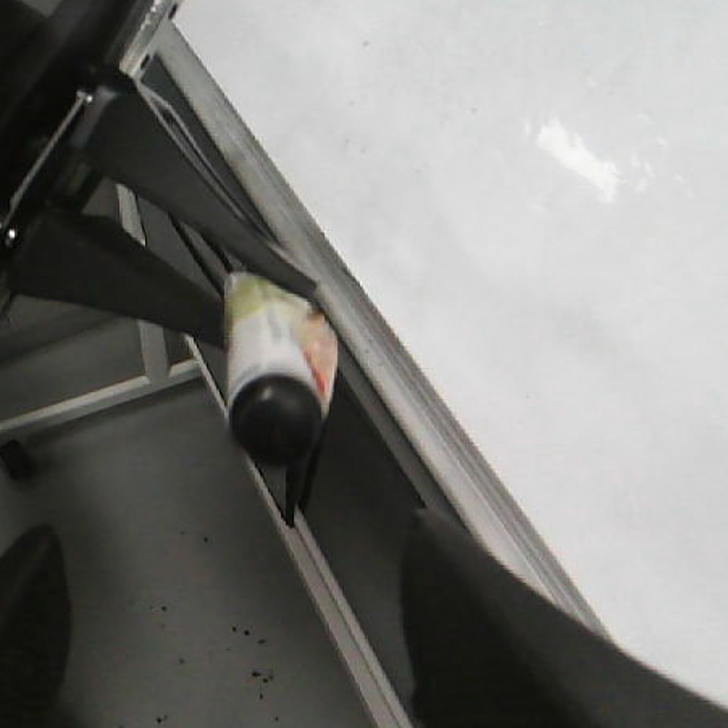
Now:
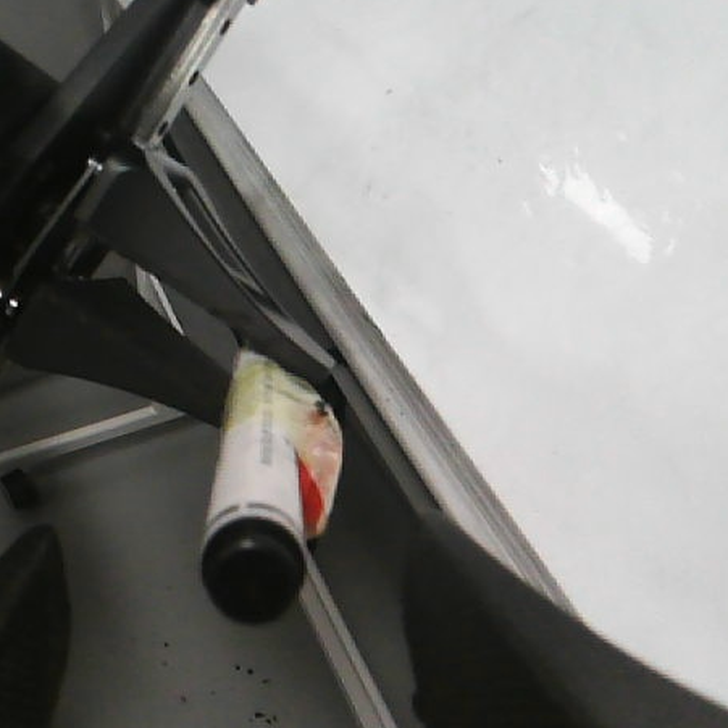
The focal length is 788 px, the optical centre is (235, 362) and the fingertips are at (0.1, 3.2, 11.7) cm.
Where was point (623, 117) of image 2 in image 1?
[592, 63]
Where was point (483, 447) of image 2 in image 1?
[459, 395]
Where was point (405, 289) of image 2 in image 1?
[383, 239]
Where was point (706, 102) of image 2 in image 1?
[672, 46]
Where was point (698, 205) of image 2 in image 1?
[665, 148]
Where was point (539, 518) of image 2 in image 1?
[516, 464]
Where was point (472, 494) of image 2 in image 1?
[449, 441]
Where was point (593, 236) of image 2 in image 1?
[565, 180]
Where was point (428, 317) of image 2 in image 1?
[406, 265]
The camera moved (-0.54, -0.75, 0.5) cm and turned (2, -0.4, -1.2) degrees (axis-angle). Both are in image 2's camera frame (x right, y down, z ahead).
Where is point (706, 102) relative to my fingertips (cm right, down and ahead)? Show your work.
Match in image 1: (672, 46)
Lens distortion: small
With the camera's turn undone = (672, 46) rotated by (-2, 0.4, 1.2) degrees = (680, 85)
Parallax in x = 680 - 706 = -26 px
Pixels from centre = 680 - 235 = 445 px
Depth = (focal length × move right - pixels from centre × move ahead) / parallax = (788 × (-0.54) - 445 × 0.5) / (-26) = (-425.52 - 222.5) / (-26) = -648.02 / (-26) = 24.9 cm
Right of the camera ≈ 14.7 cm
Down from the camera ≈ -8.1 cm
From the fingertips = (right, down, depth) - fingertips = (14.7, -8.1, 24.9) - (0.1, 3.2, 11.7) = (14.6, -11.3, 13.2) cm
Would the fingertips close on that exact spot? no
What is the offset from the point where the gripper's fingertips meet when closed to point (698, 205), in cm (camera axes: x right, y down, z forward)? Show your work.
Match in image 1: (665, 148)
Lens distortion: small
With the camera's turn undone = (665, 148) rotated by (-2, 0.4, 1.2) degrees = (673, 186)
Parallax in x = 673 - 698 = -25 px
Pixels from centre = 673 - 235 = 438 px
Depth = (focal length × move right - pixels from centre × move ahead) / parallax = (788 × (-0.54) - 438 × 0.5) / (-25) = (-425.52 - 219) / (-25) = -644.52 / (-25) = 25.8 cm
Right of the camera ≈ 15.0 cm
Down from the camera ≈ -5.1 cm
From the fingertips = (right, down, depth) - fingertips = (15.0, -5.1, 25.8) - (0.1, 3.2, 11.7) = (14.9, -8.3, 14.1) cm
Would the fingertips close on that exact spot? no
